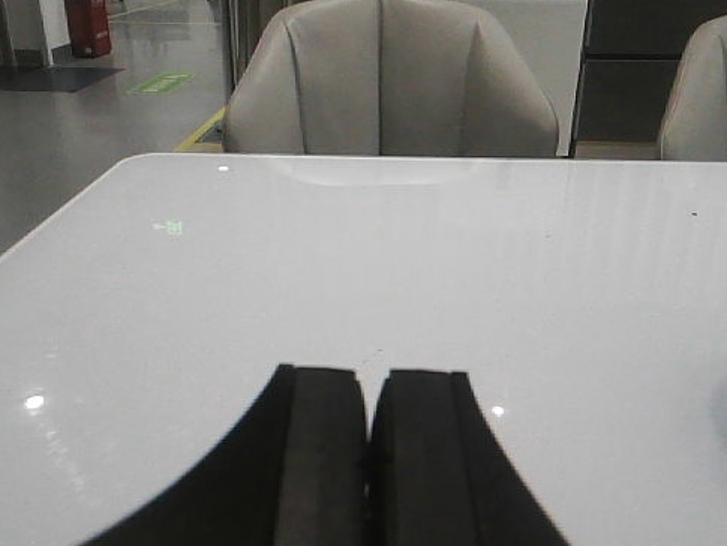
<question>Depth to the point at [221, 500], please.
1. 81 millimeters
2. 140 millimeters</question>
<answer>1. 81 millimeters</answer>
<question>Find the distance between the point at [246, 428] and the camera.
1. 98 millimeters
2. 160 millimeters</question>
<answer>1. 98 millimeters</answer>
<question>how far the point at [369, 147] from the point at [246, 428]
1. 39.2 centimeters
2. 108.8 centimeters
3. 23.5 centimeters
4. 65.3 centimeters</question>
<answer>2. 108.8 centimeters</answer>
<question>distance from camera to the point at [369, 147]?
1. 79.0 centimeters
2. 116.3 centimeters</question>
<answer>2. 116.3 centimeters</answer>
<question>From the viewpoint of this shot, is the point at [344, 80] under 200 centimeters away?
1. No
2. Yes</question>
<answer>2. Yes</answer>
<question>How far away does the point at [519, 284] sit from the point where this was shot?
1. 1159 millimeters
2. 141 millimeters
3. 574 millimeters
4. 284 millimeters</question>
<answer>3. 574 millimeters</answer>
